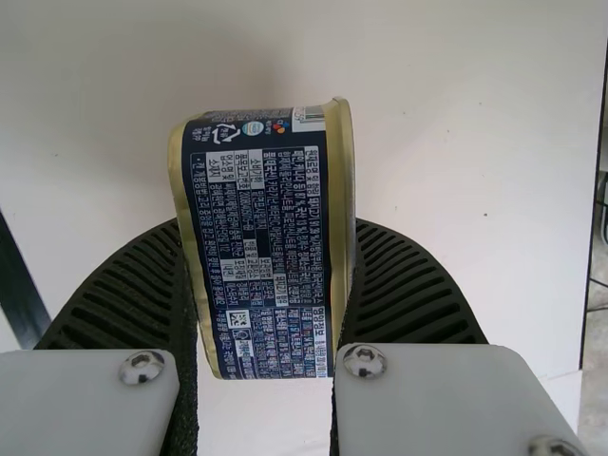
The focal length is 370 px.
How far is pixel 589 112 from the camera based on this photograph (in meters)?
0.198

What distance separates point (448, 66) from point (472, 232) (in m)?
0.090

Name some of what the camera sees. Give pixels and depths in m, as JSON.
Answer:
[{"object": "can", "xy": [260, 253], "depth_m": 0.099}]

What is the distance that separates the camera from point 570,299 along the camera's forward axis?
0.237 meters

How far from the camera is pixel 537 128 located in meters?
0.196

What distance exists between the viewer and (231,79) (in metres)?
0.167

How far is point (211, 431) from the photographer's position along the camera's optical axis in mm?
226

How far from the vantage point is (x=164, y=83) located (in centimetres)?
16.3

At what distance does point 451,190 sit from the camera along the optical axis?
0.655 feet

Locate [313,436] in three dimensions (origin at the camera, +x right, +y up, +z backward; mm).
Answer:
(5, -136, -241)

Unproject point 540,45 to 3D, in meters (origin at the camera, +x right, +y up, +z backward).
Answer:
(0.116, 0.090, -0.182)

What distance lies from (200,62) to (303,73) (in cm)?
4.6

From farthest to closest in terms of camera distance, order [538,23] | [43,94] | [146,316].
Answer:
[538,23] > [43,94] > [146,316]

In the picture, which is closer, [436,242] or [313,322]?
[313,322]

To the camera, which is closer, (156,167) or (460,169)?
(156,167)

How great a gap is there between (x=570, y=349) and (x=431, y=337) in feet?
0.785

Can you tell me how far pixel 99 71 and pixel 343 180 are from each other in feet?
0.423

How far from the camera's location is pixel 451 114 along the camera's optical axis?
18.7 centimetres
